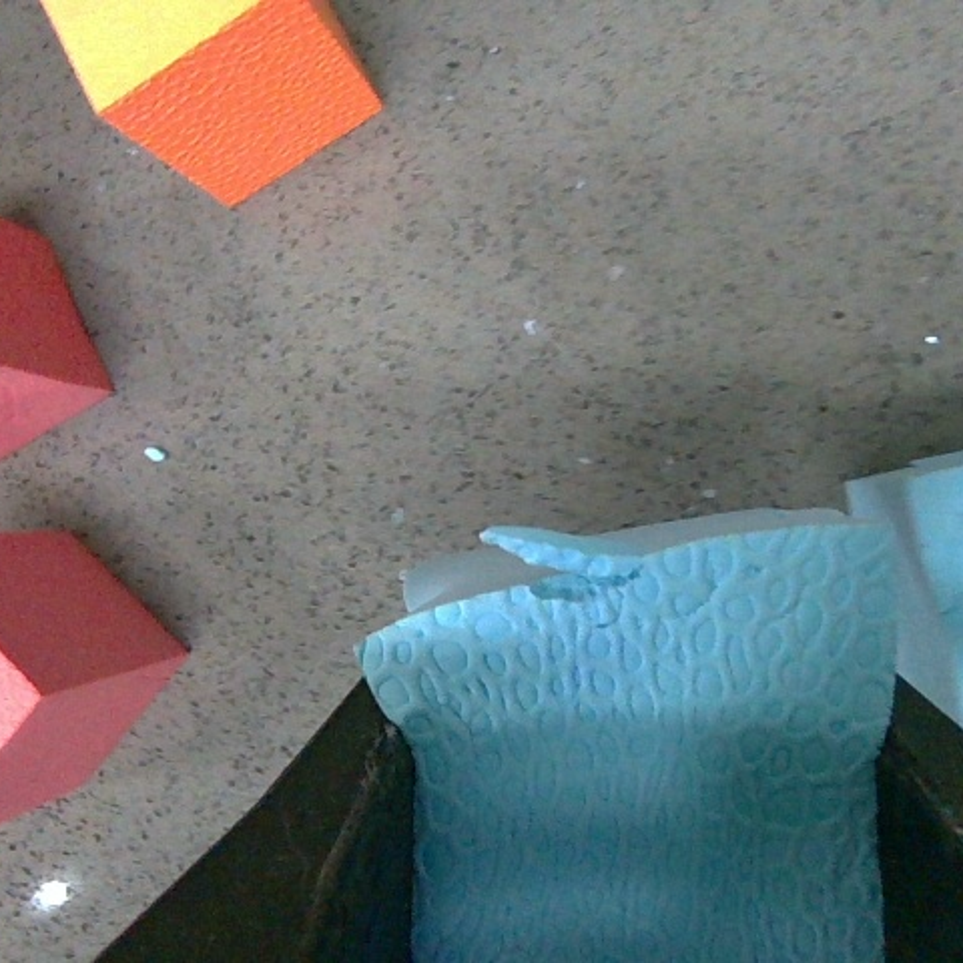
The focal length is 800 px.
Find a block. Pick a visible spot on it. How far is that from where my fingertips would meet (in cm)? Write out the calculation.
Where the fingertips would meet: at (627, 638), depth ≈ 10.2 cm
Block: at (37, 661), depth ≈ 19.8 cm
Ahead = object depth − fingertip depth = 19.8 − 10.2 = 9.6 cm
Right of the fingertips ≈ -13.7 cm
Down from the fingertips ≈ 2.3 cm
Distance = √(ahead² + right² + down²) = √(9.6² + (-13.7)² + 2.3²) = 16.9 cm
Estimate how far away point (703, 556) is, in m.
0.078
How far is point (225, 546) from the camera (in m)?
0.246
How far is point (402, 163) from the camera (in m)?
0.247
